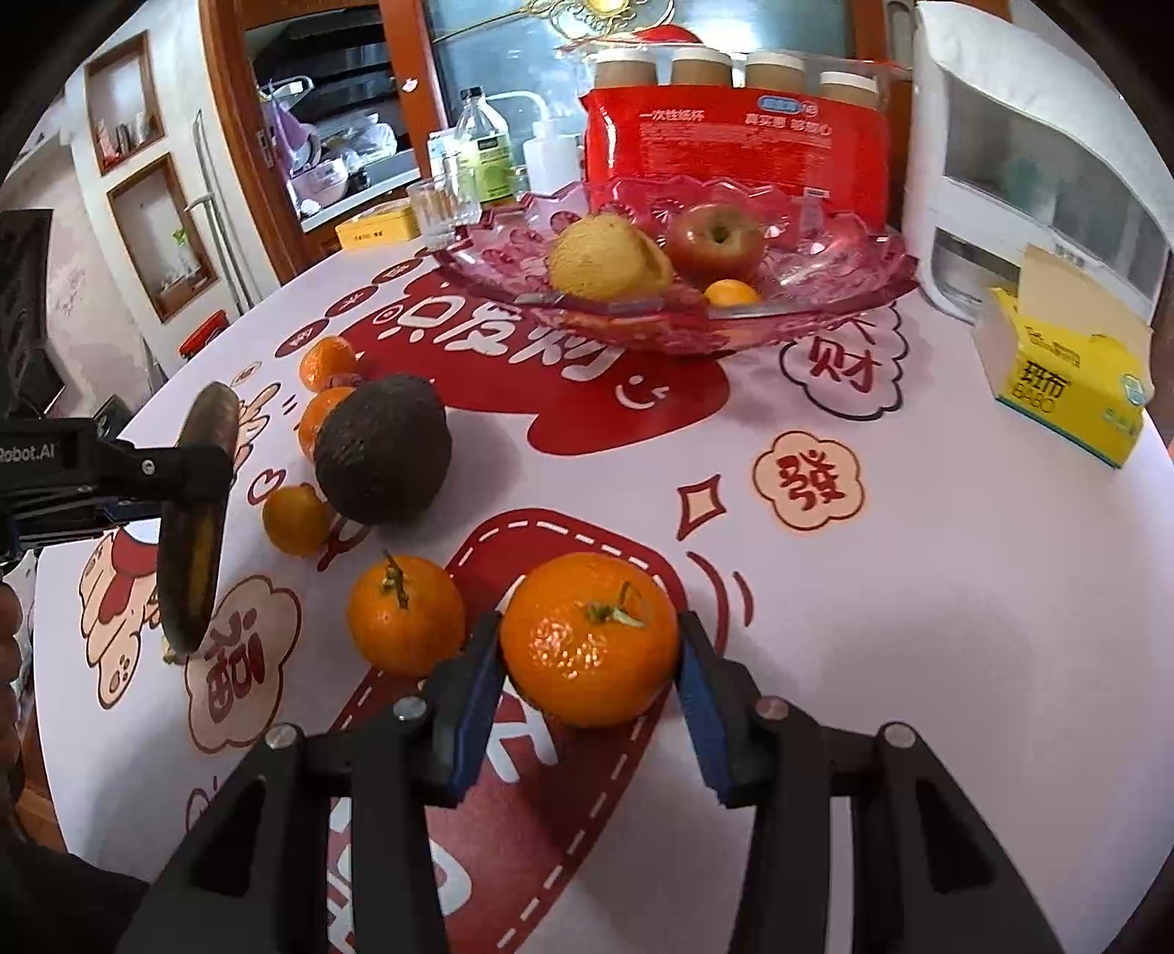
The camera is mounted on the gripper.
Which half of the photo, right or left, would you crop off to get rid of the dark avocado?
left
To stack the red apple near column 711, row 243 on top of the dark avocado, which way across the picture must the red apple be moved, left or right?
left
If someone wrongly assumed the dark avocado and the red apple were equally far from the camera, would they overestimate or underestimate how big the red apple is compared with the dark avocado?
underestimate
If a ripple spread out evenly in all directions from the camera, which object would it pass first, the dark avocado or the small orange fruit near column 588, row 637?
the small orange fruit
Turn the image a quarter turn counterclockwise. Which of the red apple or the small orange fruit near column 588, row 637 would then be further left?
the red apple
